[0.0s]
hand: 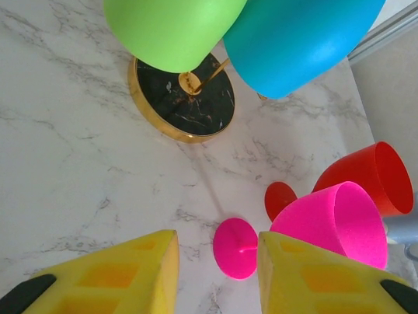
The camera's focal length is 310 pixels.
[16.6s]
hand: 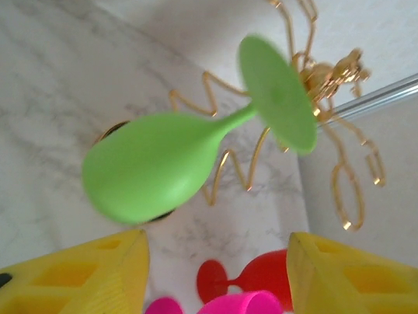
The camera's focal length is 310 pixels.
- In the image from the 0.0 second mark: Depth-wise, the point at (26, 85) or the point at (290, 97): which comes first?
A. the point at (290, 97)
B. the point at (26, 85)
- B. the point at (26, 85)
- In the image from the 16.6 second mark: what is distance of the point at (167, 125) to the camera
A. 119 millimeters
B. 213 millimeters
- B. 213 millimeters
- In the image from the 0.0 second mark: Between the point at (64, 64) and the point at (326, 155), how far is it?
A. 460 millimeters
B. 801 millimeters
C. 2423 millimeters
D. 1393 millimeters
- A. 460 millimeters
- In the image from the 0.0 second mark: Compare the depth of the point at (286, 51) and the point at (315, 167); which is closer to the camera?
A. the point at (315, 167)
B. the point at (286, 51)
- B. the point at (286, 51)
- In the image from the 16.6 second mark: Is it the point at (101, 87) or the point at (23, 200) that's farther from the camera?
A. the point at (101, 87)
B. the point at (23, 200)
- A. the point at (101, 87)
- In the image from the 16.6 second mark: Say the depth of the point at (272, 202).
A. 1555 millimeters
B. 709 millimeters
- B. 709 millimeters
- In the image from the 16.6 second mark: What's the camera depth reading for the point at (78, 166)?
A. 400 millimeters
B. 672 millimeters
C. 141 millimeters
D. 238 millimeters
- A. 400 millimeters
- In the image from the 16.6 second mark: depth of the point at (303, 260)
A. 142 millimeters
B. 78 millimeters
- B. 78 millimeters
